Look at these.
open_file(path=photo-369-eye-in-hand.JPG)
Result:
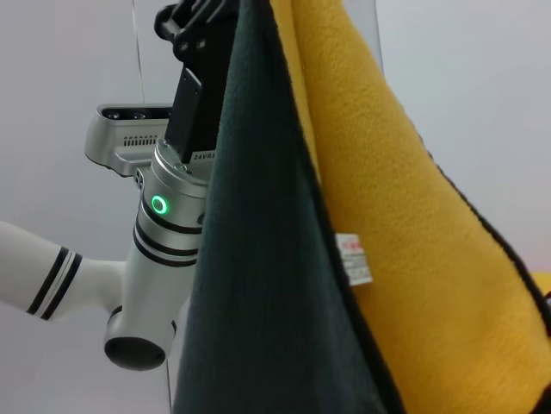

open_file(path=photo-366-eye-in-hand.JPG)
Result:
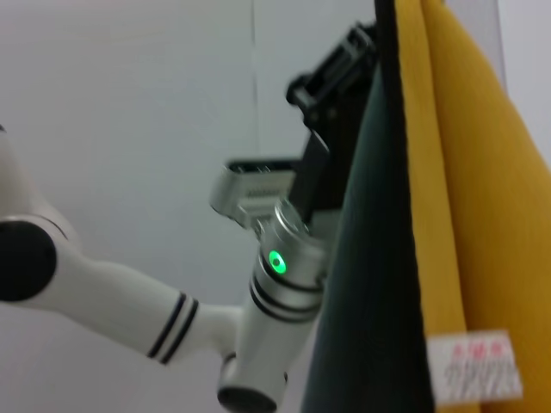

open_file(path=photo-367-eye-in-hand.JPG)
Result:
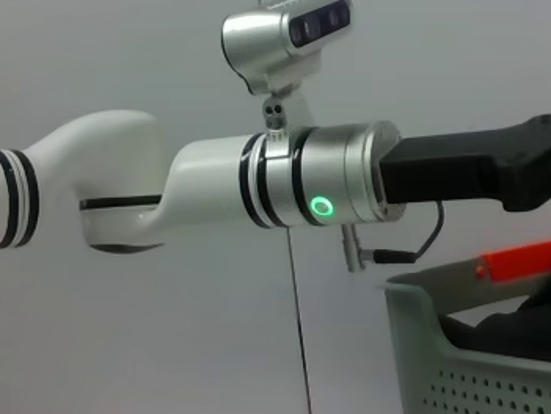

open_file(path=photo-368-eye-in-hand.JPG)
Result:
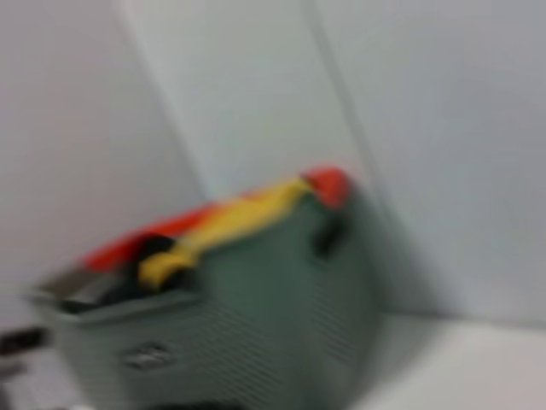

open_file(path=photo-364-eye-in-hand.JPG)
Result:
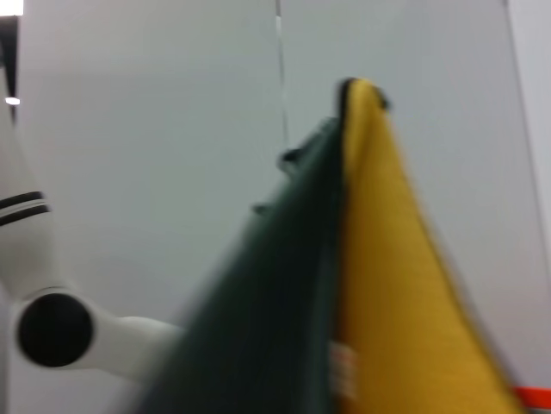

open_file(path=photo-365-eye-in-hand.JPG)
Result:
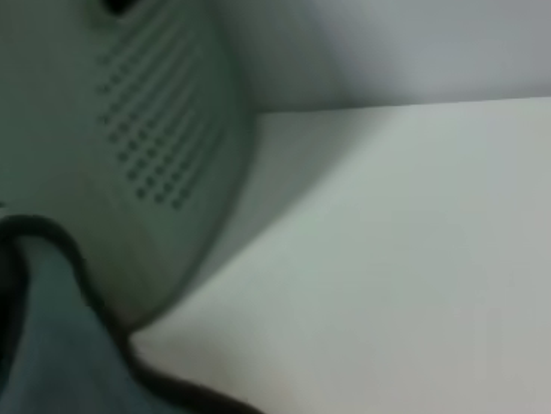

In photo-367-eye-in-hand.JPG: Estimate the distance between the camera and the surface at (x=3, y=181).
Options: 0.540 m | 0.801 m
0.540 m

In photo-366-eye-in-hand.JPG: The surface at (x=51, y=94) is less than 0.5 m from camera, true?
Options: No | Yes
No

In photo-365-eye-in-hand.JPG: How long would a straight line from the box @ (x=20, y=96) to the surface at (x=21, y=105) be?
0.004 m.

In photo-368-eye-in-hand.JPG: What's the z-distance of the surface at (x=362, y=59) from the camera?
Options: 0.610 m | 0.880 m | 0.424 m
0.610 m

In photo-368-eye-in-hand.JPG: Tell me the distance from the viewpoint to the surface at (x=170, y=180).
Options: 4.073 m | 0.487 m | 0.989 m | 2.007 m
0.989 m

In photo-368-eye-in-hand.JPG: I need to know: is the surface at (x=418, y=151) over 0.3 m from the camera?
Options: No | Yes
Yes

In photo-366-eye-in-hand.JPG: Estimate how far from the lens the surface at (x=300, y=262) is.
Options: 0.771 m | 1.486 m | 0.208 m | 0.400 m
0.400 m

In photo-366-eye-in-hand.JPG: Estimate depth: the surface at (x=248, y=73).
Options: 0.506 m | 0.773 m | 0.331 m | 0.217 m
0.773 m

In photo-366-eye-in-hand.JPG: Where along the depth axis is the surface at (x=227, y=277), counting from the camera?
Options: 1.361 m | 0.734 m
0.734 m

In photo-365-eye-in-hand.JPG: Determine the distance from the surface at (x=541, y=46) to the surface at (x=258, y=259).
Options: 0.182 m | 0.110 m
0.182 m

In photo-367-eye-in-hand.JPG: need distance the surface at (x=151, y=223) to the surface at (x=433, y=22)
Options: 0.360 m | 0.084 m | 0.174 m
0.360 m

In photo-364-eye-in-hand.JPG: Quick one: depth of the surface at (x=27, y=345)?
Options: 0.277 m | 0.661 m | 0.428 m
0.428 m

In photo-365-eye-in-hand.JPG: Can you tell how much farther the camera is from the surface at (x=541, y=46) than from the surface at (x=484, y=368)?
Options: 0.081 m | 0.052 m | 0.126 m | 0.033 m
0.126 m

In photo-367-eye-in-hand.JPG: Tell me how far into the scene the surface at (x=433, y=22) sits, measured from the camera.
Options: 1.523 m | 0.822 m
0.822 m

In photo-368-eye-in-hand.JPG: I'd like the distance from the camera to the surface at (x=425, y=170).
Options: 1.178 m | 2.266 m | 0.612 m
0.612 m

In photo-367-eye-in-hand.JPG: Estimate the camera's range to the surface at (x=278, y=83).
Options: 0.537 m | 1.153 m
0.537 m

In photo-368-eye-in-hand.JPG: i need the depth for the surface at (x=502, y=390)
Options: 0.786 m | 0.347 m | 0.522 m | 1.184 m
0.522 m

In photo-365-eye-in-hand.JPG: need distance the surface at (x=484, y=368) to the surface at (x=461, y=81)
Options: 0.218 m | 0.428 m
0.218 m

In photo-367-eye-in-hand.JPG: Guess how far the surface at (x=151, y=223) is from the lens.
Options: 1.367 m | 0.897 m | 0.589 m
0.589 m

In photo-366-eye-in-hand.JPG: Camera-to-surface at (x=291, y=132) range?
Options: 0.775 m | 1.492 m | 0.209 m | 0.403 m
0.775 m

